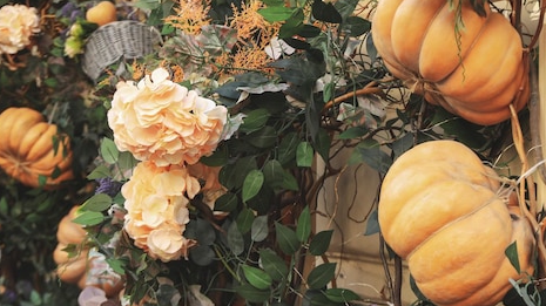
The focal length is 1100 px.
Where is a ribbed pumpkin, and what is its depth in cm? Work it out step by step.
Position in the image: (452, 225)
Opposite edges: (409, 150), (497, 303)
Size in pixels = sqrt((497 - 409)**2 + (303 - 150)**2) = 177 px
True size ~ 27.1 cm
Distance from the camera = focal length * true size / size in pixels = 1100 * 27.1 / 177 = 168.4 cm
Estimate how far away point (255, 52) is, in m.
2.007
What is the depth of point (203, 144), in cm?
188.1
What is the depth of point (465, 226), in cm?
166.6
